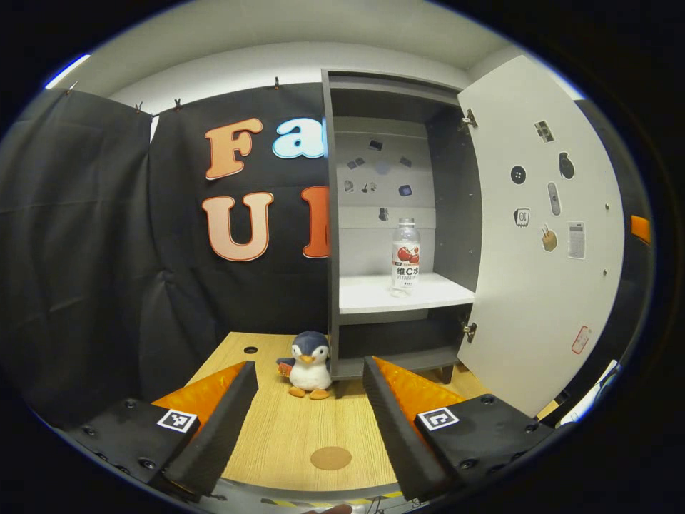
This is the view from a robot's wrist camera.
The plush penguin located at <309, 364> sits 57 centimeters from the camera.
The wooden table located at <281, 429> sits 42 centimeters from the camera.
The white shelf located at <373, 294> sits 57 centimeters from the camera.
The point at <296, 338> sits 59 centimeters from the camera.
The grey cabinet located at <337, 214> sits 43 centimeters from the camera.
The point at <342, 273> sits 77 centimeters from the camera.
